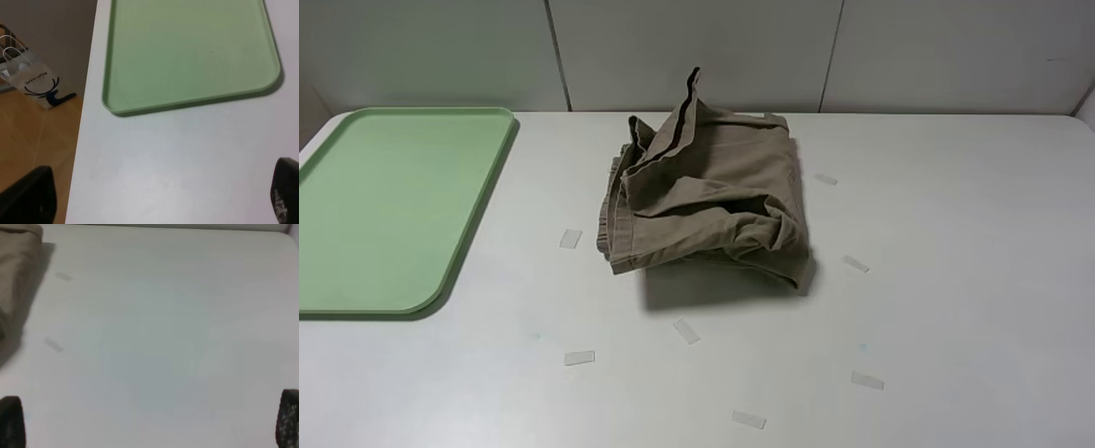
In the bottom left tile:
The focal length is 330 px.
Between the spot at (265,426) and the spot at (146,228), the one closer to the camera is the spot at (265,426).
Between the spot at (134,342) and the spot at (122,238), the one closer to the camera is the spot at (134,342).
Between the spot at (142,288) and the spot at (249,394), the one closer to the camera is the spot at (249,394).
